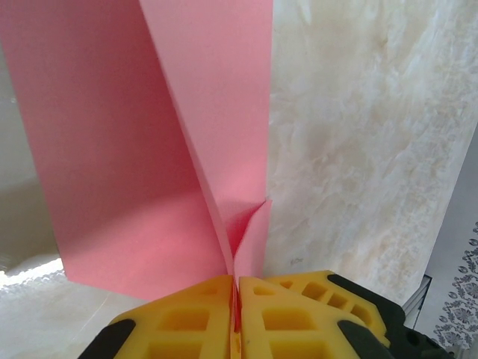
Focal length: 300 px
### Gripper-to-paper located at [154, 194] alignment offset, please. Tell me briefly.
30 millimetres to the left and 20 millimetres up, roughly.

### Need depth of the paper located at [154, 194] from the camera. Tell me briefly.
108 millimetres, roughly.

